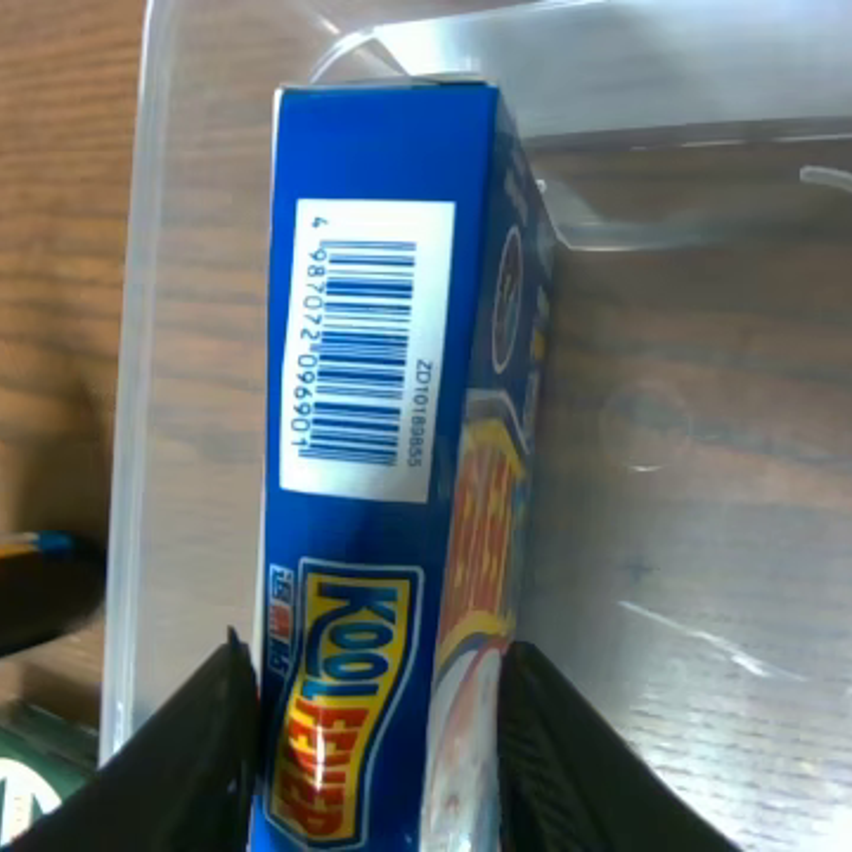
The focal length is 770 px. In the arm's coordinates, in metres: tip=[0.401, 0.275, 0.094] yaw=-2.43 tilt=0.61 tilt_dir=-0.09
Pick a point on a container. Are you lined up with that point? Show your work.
Container: pixel (834, 604)
Going straight down, the gripper lands at: (374, 704)
Error right in the picture: about 0.058 m
Error up in the picture: about -0.004 m
Picture right, in the arm's axes = (cos(yaw), sin(yaw)) = (cos(-2.43), sin(-2.43)) = (-0.757, -0.653)
Picture up, in the arm's axes = (-sin(yaw), cos(yaw)) = (0.653, -0.757)
Move = error right * picture right + error up * picture up = 0.058 * (-0.757, -0.653) + (-0.004) * (0.653, -0.757) = (-0.047, -0.035) m
New position = tip + move = (0.401, 0.275) + (-0.047, -0.035) = (0.354, 0.240) m
Length of the move = sqrt((-0.047)^2 + (-0.035)^2) = 0.059 m
Lined up (within 0.02 m)? 0.059 >= 0.02, so no
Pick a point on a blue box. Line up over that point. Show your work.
Blue box: pixel (412, 228)
Going straight down, the gripper lands at: (374, 704)
Error right in the picture: about 0.008 m
Error up in the picture: about 0.055 m
Picture right, in the arm's axes = (cos(yaw), sin(yaw)) = (cos(-2.43), sin(-2.43)) = (-0.757, -0.653)
Picture up, in the arm's axes = (-sin(yaw), cos(yaw)) = (0.653, -0.757)
Move = error right * picture right + error up * picture up = 0.008 * (-0.757, -0.653) + 0.055 * (0.653, -0.757) = (0.030, -0.047) m
New position = tip + move = (0.401, 0.275) + (0.030, -0.047) = (0.431, 0.228) m
Length of the move = sqrt(0.030^2 + (-0.047)^2) = 0.056 m
Lined up to begin with (within 0.02 m)? 0.056 >= 0.02, so no
